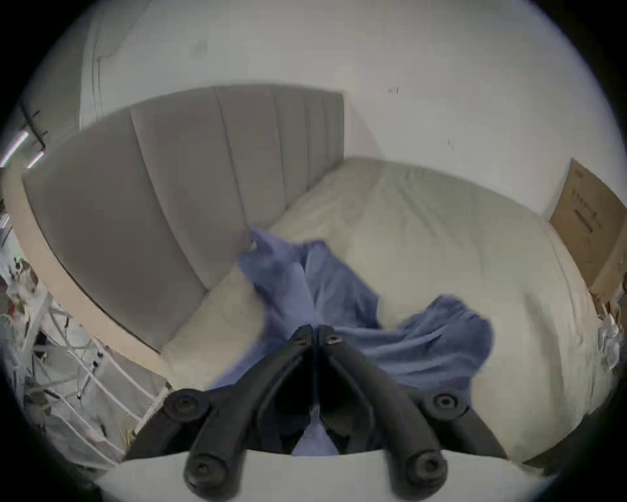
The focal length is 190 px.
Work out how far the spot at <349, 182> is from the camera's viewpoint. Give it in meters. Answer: roughly 0.650 m
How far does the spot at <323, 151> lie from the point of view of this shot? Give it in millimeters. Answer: roughly 648 mm
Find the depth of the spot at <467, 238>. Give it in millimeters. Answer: roughly 400 mm
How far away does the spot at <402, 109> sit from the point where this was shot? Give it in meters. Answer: roughly 0.688 m
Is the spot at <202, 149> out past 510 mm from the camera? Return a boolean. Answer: false
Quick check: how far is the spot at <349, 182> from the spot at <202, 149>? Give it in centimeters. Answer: roughly 53.0 cm
